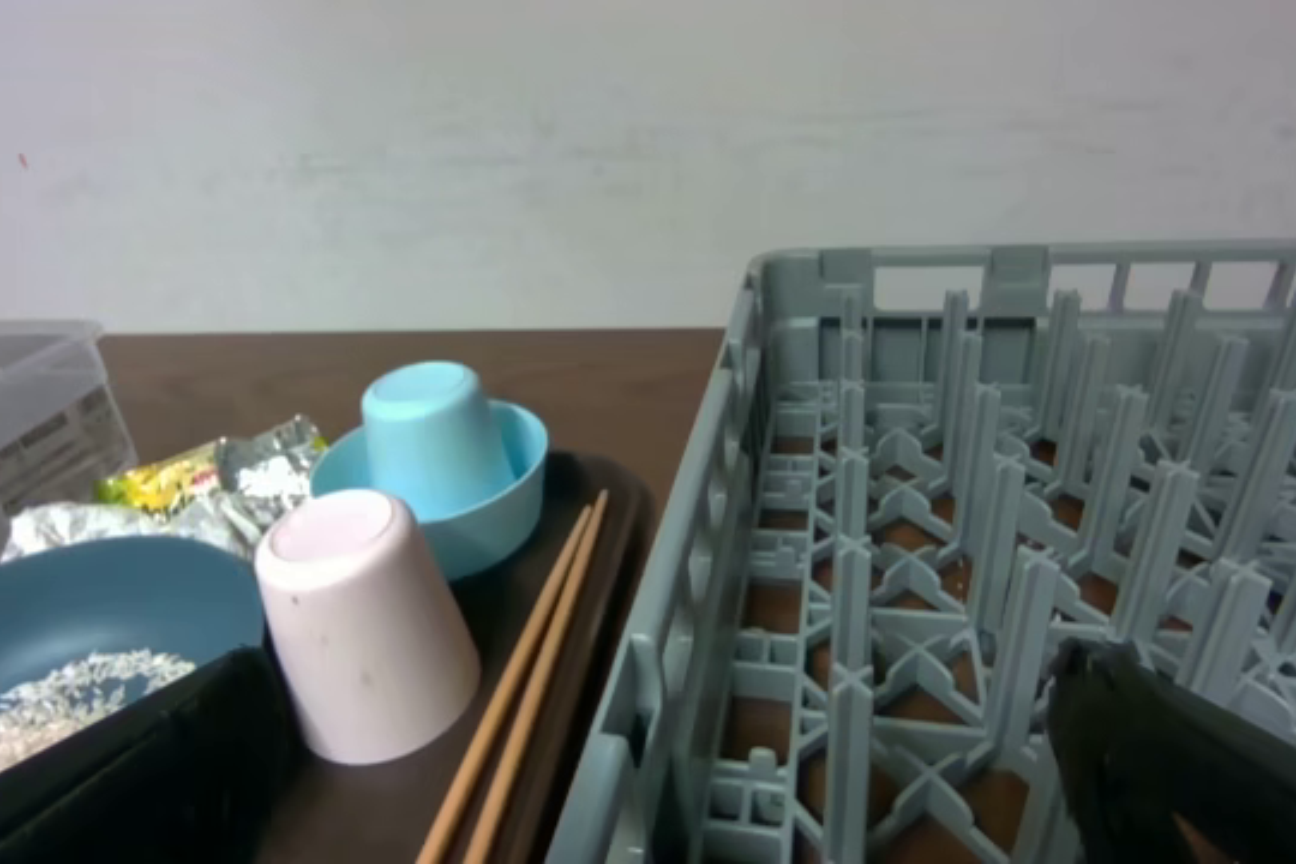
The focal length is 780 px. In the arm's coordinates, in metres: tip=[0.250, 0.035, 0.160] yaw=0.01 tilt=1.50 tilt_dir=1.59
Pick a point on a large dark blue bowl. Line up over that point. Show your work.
Large dark blue bowl: at (135, 591)
Spot straight below the gripper: below the image
Gap right in the image ~ -0.244 m
Gap up in the image ~ 0.197 m
Image right, in the arm's axes = (cos(yaw), sin(yaw)) = (cos(0.01), sin(0.01)) = (1.000, 0.010)
Image up, in the arm's axes = (-sin(yaw), cos(yaw)) = (-0.010, 1.000)
Move = gap right * image right + gap up * image up = -0.244 * (1.000, 0.010) + 0.197 * (-0.010, 1.000) = (-0.246, 0.195) m
Target = tip + move = (0.250, 0.035) + (-0.246, 0.195) = (0.004, 0.230) m
Length of the move = sqrt((-0.246)**2 + 0.195**2) = 0.314 m
Lined up to begin with (within 0.02 m)? 0.314 >= 0.02, so no
